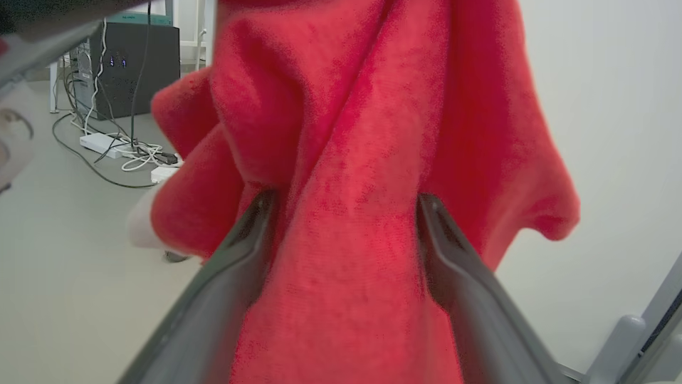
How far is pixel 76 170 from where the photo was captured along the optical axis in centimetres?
125.2

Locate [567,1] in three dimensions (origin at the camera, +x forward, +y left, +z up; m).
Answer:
(0.495, -0.340, 0.287)

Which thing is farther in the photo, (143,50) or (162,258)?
(143,50)

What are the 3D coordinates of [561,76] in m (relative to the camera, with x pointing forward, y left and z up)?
(0.529, -0.347, 0.182)

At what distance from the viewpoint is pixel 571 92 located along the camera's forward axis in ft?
1.74

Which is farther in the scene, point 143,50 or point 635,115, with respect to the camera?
point 143,50

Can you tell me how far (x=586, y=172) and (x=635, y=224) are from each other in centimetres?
11.2

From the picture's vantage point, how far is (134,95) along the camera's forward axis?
1.86 meters

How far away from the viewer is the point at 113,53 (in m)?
1.64

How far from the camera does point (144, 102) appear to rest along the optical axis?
1940 mm

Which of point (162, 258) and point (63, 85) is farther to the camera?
point (63, 85)

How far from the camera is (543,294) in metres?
0.65

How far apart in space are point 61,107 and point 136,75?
15.23 inches

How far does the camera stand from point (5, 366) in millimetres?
590

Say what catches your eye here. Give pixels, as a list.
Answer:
- red fabric (339, 265)

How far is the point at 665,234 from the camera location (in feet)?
1.71

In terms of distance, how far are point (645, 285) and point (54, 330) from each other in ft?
3.54

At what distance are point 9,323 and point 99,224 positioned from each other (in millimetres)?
365
